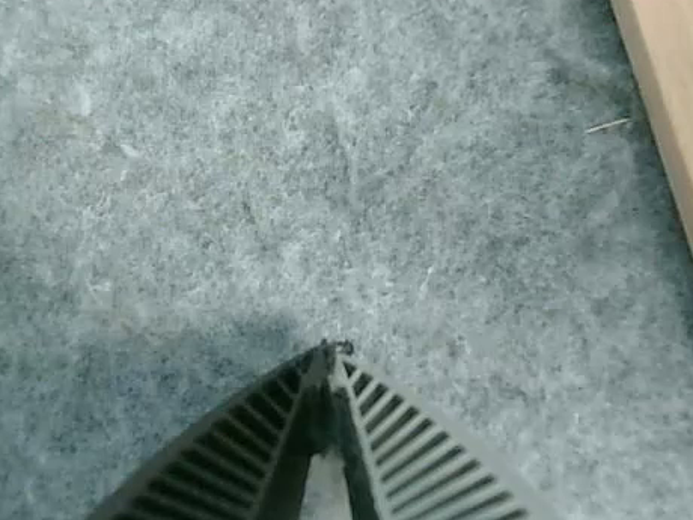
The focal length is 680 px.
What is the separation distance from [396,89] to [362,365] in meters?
0.059

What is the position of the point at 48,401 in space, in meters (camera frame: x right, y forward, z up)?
(-0.061, 0.140, -0.029)

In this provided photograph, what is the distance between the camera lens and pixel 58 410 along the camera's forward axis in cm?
14.0

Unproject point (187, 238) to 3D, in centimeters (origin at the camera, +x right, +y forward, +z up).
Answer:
(-3.3, 14.1, 0.4)

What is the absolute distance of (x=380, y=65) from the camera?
14.2 centimetres

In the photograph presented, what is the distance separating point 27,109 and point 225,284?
0.192ft

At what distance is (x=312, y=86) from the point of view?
0.468 feet

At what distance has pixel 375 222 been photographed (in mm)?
138

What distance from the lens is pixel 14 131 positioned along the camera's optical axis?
0.148m

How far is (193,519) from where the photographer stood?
0.087m

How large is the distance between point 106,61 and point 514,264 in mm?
97

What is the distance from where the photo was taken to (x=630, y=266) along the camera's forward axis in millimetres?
132

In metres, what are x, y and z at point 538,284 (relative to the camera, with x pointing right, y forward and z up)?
(0.038, 0.133, -0.005)

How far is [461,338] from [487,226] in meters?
0.023

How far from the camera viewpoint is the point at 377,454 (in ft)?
0.315

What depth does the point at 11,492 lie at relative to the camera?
139 millimetres

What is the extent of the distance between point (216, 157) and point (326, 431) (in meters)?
0.061

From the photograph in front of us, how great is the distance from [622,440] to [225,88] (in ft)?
0.348
